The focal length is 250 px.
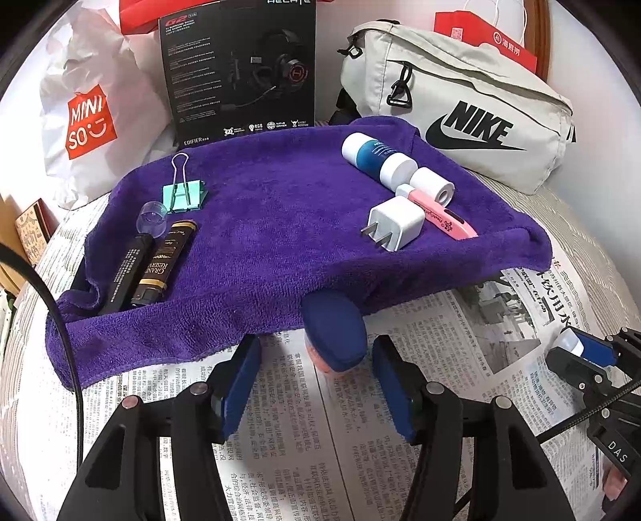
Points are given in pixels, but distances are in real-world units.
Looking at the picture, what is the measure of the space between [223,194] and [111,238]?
110 millimetres

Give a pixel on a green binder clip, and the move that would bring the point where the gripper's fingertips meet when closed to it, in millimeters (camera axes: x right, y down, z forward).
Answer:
[184,191], offset (-118, -112, 57)

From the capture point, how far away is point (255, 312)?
107 mm

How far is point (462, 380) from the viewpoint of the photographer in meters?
0.108

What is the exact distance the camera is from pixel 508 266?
15.3cm

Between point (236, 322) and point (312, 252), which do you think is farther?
point (312, 252)

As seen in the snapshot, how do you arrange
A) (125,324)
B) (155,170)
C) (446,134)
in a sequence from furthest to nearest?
(446,134) → (155,170) → (125,324)

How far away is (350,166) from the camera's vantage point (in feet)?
0.779

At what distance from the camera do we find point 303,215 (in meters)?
0.183

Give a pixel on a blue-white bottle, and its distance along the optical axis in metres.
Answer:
(374, 159), 0.197 metres

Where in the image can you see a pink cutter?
[445, 218]

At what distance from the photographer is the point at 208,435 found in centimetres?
5.8

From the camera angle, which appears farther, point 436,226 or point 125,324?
point 436,226

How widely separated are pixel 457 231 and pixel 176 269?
0.205m

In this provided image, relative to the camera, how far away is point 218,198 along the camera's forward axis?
0.202 meters

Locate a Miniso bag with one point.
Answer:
[88, 121]

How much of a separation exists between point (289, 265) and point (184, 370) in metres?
0.089

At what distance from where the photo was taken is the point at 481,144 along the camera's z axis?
227 mm

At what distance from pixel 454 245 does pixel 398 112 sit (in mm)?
229

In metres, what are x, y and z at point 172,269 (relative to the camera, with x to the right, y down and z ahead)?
(-0.100, -0.006, 0.148)

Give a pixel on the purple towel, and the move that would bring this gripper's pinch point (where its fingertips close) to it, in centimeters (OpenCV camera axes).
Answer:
(271, 224), offset (-3.3, -7.5, 4.7)

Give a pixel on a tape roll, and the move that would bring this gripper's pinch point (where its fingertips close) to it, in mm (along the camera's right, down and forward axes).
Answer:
[434, 186], offset (97, -111, 46)

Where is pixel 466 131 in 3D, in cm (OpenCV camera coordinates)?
(18.7, -18.4, 22.4)
